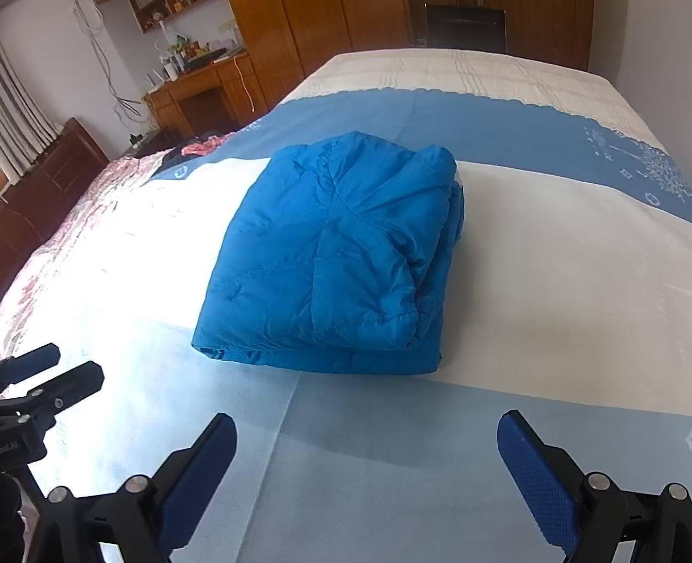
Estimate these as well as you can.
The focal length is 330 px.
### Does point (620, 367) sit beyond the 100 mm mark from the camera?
yes

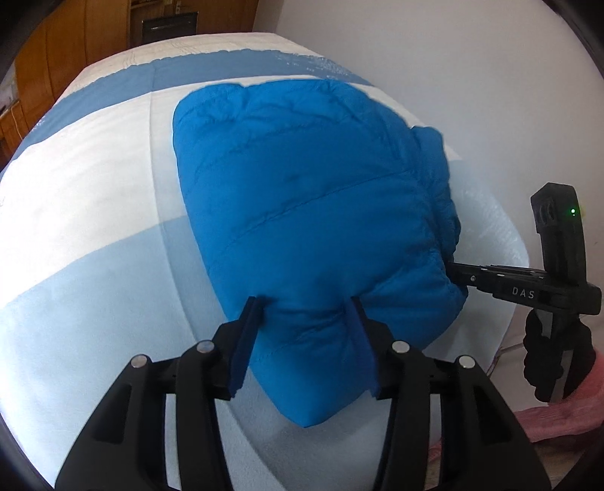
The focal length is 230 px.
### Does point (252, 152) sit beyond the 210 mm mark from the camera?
no

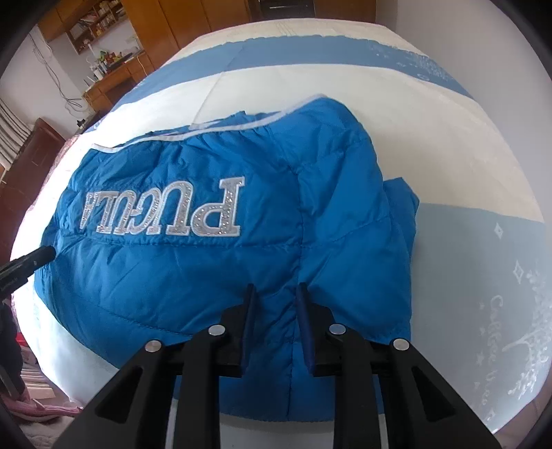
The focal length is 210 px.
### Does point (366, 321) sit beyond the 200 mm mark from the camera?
no

